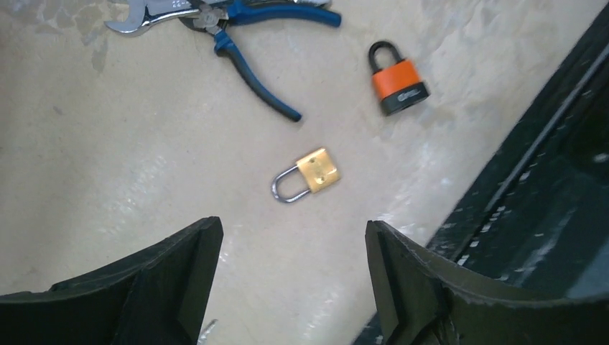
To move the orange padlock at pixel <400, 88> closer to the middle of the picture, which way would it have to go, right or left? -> Left.
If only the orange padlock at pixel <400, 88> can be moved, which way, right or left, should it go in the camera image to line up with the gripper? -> Left.
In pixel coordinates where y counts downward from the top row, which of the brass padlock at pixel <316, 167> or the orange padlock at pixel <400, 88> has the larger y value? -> The brass padlock.
